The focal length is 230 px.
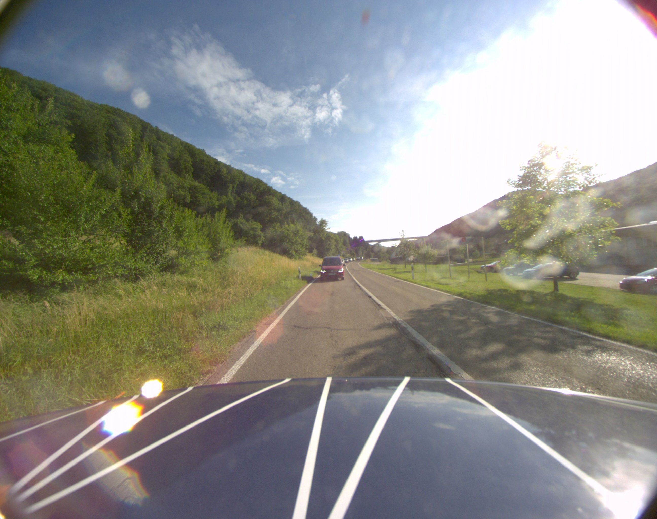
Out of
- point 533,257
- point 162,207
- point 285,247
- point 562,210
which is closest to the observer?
point 162,207

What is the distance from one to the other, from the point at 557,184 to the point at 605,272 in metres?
25.9

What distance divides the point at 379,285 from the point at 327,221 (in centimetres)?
6725

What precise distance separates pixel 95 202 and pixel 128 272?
2.31 meters

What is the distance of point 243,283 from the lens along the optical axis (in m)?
10.8

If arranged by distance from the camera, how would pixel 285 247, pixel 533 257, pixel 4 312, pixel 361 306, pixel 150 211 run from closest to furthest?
pixel 4 312 → pixel 361 306 → pixel 150 211 → pixel 533 257 → pixel 285 247

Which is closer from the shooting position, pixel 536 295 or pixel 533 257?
pixel 536 295

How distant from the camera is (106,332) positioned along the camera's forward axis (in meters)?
4.18

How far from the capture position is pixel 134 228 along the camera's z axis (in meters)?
8.35

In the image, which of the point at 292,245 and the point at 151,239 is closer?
the point at 151,239

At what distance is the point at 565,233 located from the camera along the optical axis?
34.9 ft

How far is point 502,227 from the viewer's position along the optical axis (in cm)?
1338

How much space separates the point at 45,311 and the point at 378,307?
8.60m

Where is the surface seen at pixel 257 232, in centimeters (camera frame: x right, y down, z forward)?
(-1569, -640, 4990)

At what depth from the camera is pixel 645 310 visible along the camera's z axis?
25.4 feet

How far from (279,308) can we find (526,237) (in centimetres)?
1265

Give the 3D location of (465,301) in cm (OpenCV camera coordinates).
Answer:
(489, 142, 832)

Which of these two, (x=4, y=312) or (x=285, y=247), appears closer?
(x=4, y=312)

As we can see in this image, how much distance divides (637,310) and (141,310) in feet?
47.3

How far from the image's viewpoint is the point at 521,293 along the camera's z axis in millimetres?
11153

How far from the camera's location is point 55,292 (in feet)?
19.3

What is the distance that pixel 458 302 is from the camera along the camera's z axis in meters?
8.05

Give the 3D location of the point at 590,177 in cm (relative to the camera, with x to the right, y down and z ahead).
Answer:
(1218, -394, 1076)
